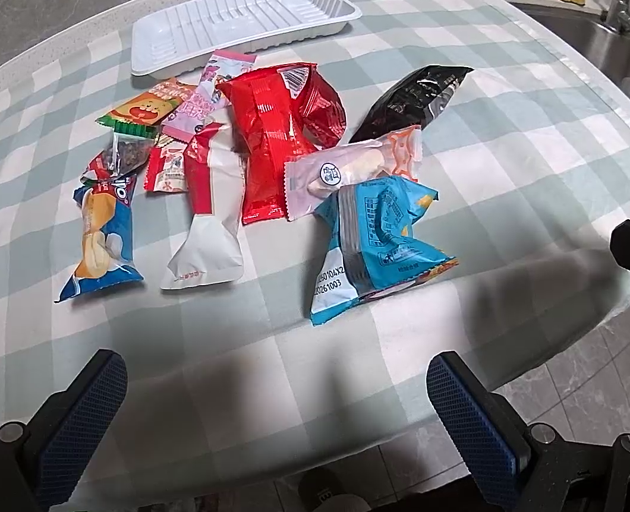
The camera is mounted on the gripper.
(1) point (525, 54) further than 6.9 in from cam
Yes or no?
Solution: yes
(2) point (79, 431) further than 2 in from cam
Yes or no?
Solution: yes
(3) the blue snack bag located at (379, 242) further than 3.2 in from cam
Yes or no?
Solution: yes
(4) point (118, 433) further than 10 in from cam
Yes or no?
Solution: no
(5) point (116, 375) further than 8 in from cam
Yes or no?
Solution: no
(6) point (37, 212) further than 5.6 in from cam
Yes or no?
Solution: yes
